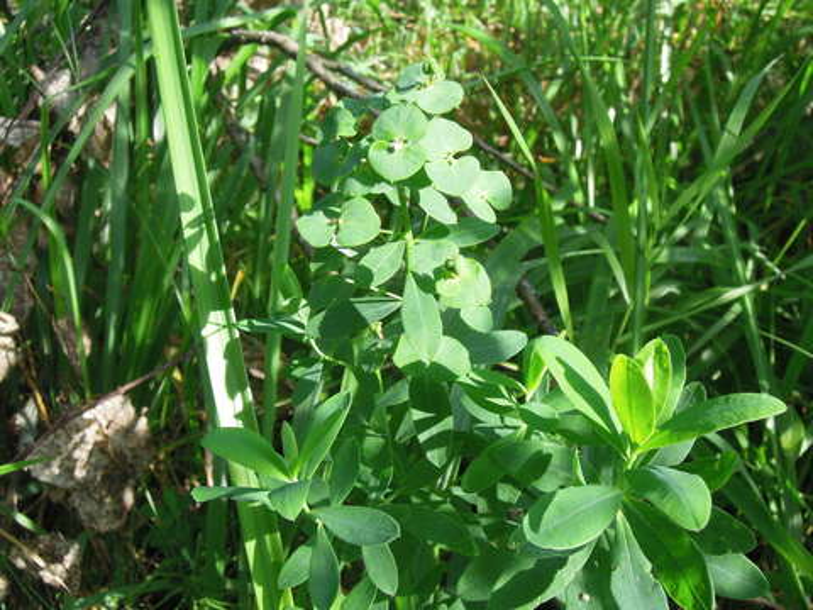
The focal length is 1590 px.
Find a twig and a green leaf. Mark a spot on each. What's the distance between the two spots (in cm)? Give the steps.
Twig: pixel (373, 87), depth: about 87.8 cm
Green leaf: pixel (715, 417), depth: about 62.2 cm
Offset in the image plane: about 21.6 cm
Depth offset = 87.8 - 62.2 = 25.6 cm
Straight-line distance = sqrt(offset in the image plane^2 + depth offset^2) = sqrt(21.6^2 + 25.6^2) = 33.5 cm
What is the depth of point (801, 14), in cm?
105.7
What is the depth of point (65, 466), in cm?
80.9
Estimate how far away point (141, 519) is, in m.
0.845
